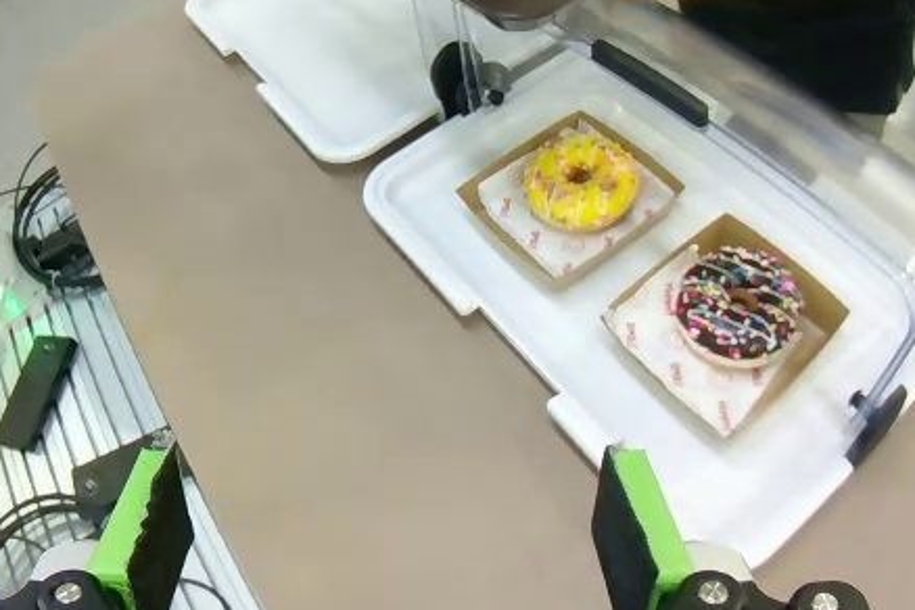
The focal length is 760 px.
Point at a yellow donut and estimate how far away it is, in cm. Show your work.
Pixel: (581, 180)
Edge pixels: (525, 182), (638, 182)
Size in pixels = 638 - 525 = 113 px
True size ~ 9.4 cm
Distance = focal length * true size / size in pixels = 760 * 9.4 / 113 = 63.2 cm
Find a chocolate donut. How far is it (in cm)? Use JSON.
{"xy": [738, 299], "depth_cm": 48.5}
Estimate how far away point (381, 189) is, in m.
0.665
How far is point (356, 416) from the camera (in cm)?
56.4
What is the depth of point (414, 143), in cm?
67.9
